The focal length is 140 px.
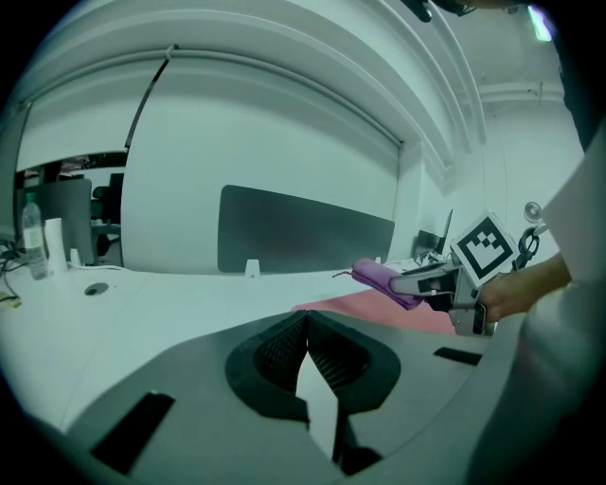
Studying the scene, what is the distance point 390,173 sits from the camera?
1006 millimetres

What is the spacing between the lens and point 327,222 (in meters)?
0.476

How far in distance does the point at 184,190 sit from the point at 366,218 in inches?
30.16

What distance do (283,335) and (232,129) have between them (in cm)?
74.7

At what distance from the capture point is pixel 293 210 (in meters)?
0.409

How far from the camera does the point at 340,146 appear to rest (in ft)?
2.450

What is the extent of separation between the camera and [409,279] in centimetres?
18.4

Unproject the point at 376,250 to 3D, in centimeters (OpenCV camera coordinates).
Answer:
(35.1, 4.6, 65.3)

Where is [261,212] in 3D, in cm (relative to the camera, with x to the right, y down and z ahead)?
(-11.3, -7.6, 36.9)

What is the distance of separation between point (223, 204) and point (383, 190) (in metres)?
1.093

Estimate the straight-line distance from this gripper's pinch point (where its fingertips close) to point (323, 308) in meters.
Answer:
0.218

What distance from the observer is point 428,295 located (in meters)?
0.160

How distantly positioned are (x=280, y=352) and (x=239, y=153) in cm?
69.4

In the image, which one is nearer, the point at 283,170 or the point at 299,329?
the point at 299,329

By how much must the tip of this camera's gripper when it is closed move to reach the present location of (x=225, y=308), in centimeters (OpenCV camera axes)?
(-16.5, 8.1, 14.0)

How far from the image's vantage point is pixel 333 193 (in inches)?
31.17

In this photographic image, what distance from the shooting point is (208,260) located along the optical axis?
565 mm

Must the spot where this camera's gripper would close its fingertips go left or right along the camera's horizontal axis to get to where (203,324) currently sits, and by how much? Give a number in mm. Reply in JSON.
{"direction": "left", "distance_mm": 181}

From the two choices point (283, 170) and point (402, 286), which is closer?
point (402, 286)

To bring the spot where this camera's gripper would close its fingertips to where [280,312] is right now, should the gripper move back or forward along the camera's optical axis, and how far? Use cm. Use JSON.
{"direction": "forward", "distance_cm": 16.4}

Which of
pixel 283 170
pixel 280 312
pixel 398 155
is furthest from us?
pixel 398 155

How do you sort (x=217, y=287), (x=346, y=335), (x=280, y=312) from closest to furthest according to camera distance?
1. (x=346, y=335)
2. (x=280, y=312)
3. (x=217, y=287)

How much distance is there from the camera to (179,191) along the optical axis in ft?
1.493

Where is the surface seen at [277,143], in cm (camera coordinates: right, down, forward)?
(-12.4, -46.2, 59.4)

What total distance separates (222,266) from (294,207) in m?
0.260

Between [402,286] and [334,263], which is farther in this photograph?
[334,263]

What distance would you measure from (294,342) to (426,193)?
61.17 inches
